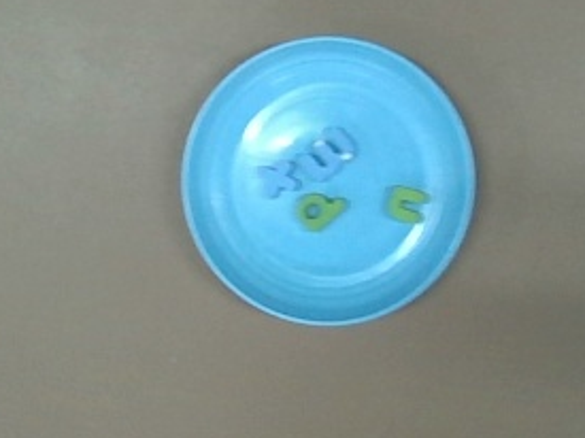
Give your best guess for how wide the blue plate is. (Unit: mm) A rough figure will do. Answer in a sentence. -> In reality, the blue plate is 204 mm wide.
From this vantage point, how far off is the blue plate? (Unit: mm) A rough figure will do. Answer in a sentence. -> The depth at the blue plate is 591 mm.
